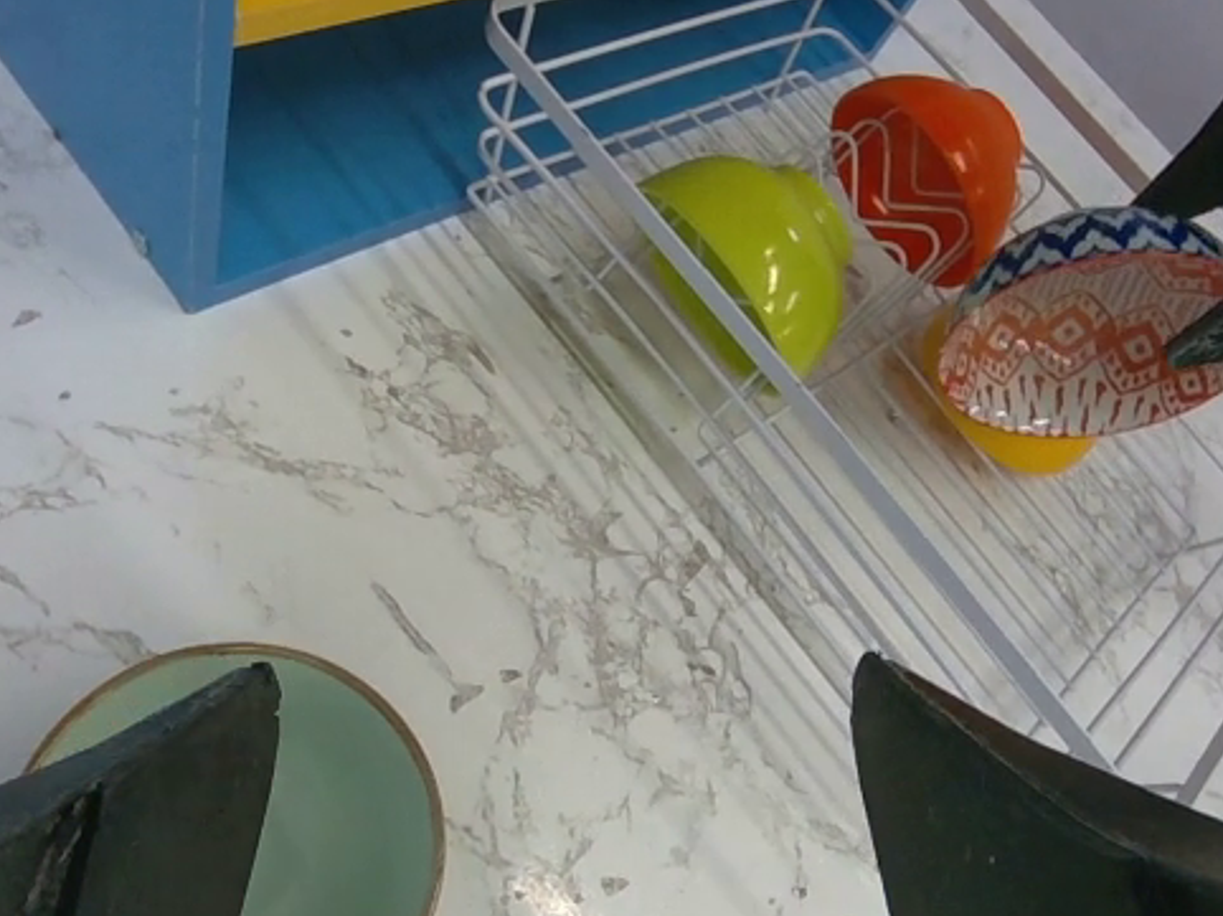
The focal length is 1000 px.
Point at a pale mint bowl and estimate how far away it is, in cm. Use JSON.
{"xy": [320, 866], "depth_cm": 32.1}
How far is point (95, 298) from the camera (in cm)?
40.2
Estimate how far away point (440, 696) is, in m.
0.386
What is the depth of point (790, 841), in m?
0.415
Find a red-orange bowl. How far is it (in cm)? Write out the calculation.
Position in the image: (927, 168)
Edge pixels: (867, 226), (996, 97)
Size in the image = sqrt((996 - 867)**2 + (226 - 97)**2) = 182 px
Actual size ~ 9.1 cm
Depth = focal length * actual size / size in the image = 1000 * 9.1 / 182 = 50.0 cm
